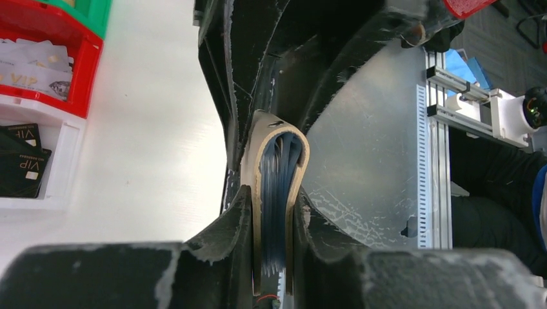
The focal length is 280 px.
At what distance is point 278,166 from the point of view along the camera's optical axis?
12.2cm

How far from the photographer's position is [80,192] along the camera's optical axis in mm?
380

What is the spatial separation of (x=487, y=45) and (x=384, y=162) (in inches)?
107.94

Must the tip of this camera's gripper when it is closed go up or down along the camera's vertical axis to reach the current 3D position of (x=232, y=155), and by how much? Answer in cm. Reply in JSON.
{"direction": "up", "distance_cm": 1.9}

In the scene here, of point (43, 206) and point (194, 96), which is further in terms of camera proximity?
point (194, 96)

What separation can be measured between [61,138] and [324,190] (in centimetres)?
42.5

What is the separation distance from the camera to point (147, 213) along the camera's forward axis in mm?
411

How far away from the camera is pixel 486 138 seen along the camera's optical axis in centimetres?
88.1

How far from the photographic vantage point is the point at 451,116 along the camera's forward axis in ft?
2.448

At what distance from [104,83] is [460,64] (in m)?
2.222

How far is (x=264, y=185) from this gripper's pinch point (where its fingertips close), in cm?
2.9

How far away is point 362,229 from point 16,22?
2.101 feet

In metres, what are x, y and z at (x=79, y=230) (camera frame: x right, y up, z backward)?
(-0.268, -0.102, -0.372)

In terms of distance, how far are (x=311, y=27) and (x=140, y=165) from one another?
36.3 cm

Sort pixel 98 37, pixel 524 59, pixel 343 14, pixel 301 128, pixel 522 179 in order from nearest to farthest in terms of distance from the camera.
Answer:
pixel 343 14
pixel 301 128
pixel 98 37
pixel 522 179
pixel 524 59

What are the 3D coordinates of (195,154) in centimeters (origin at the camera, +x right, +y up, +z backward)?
(-13.6, 0.1, -45.7)

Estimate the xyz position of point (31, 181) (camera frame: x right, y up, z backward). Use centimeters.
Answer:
(-31.1, -3.3, -34.8)

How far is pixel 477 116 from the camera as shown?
820 mm

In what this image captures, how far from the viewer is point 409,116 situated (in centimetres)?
70.1

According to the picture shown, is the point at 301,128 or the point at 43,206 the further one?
the point at 43,206

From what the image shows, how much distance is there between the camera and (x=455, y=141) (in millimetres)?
874

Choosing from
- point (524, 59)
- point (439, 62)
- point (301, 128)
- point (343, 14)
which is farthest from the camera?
point (524, 59)

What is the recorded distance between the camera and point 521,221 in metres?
0.817

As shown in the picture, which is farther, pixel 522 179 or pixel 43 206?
pixel 522 179

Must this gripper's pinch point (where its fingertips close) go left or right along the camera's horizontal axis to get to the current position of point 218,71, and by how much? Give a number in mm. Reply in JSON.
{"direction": "left", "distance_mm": 32}

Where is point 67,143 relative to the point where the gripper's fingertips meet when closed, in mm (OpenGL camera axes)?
(-266, 34, -202)

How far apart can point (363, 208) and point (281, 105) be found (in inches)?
18.54
